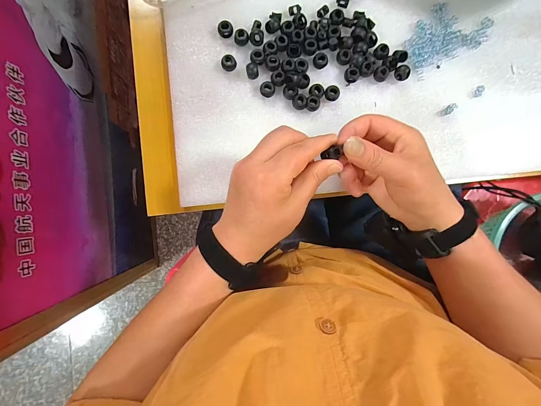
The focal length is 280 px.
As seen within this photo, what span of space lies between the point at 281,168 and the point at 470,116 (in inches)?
10.82

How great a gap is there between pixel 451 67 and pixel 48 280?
60.4 cm

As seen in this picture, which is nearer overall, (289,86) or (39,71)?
(289,86)

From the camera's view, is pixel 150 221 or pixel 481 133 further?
pixel 150 221

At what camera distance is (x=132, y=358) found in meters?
0.263

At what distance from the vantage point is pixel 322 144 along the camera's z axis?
0.245 m

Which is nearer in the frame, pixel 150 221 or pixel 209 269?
pixel 209 269

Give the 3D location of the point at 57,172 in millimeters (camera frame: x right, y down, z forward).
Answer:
(-327, -47, 426)

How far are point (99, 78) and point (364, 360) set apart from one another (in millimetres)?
664

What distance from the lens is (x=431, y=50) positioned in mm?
339

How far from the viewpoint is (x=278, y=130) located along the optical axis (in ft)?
0.803

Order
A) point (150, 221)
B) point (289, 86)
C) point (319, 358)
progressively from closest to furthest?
point (319, 358), point (289, 86), point (150, 221)

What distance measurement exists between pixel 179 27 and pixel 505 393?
44.5cm

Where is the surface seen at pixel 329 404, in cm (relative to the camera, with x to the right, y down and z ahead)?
(3.8, 12.8, 17.7)

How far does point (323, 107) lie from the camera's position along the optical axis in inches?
13.35

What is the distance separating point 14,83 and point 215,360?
0.434 m

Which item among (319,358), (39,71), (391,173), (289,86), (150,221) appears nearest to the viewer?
(319,358)

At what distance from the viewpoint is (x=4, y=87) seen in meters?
0.347

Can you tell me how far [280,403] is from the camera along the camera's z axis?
0.163 m

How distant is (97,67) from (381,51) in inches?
21.25

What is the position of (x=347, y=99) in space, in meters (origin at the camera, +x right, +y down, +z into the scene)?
(0.094, -0.127, 0.339)

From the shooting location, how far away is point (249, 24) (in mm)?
328

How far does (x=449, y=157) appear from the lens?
0.346m
